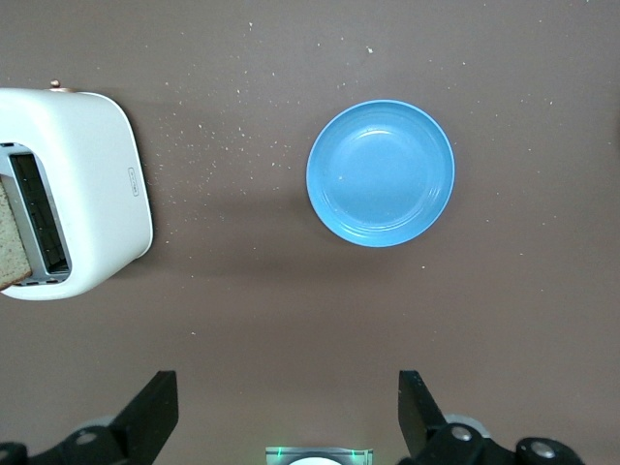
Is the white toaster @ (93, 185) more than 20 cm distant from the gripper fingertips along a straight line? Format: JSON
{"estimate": true}

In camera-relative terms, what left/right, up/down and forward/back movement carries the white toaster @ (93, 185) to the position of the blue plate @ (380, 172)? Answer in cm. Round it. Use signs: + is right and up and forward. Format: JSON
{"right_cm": 33, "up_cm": 3, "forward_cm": 11}

